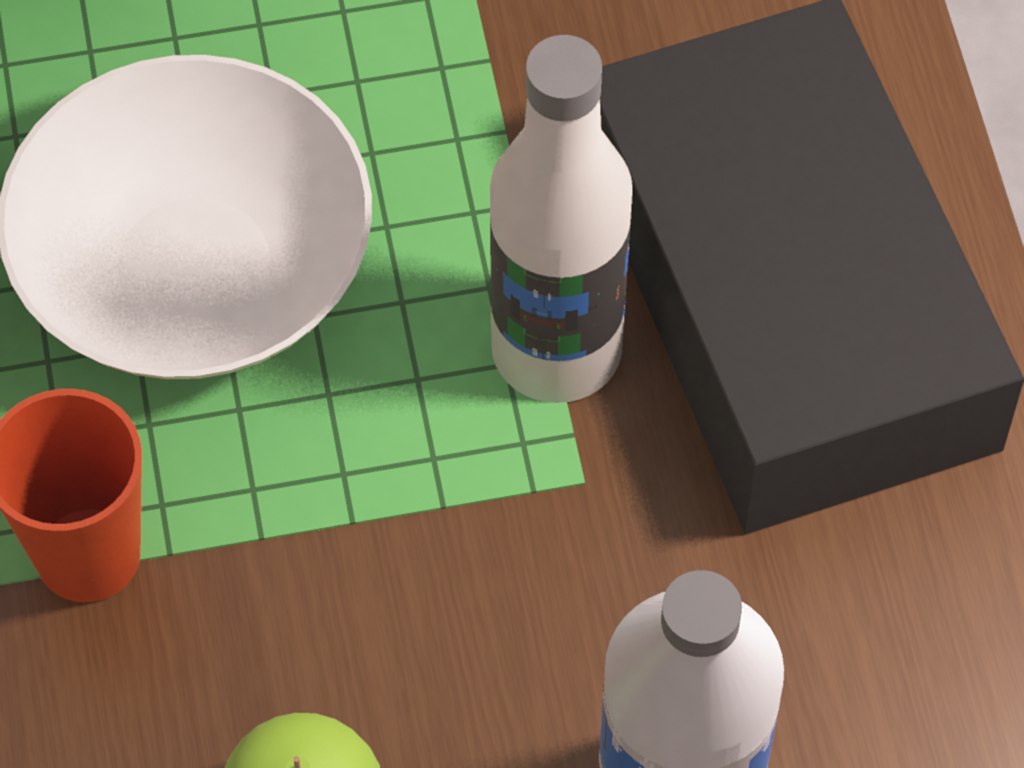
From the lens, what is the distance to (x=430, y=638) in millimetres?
1451

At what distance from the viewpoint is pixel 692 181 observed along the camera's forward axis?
4.847ft

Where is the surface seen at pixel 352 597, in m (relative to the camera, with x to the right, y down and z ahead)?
(-0.070, 0.094, 1.460)

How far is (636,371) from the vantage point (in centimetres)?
151.3

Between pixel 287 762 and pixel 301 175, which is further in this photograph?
pixel 301 175

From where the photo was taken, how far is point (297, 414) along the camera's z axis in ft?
4.922

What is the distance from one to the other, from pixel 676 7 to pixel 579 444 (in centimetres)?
24.2

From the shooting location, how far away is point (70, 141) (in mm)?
1527

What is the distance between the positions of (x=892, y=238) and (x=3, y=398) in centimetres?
40.7

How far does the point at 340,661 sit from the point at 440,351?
0.159 m

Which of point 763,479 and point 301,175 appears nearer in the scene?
point 763,479

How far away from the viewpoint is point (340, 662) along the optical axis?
1445 mm

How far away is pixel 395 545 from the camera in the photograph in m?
1.472

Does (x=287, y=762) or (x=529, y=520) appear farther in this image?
(x=529, y=520)

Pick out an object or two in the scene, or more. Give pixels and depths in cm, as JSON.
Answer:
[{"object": "cup", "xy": [71, 482], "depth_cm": 145.4}, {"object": "bowl", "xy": [184, 216], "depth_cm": 154.4}]

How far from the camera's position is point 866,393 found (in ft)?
4.684

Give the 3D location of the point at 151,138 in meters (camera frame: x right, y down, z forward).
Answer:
(-0.168, -0.115, 1.546)

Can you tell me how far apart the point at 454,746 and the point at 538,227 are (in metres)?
0.230
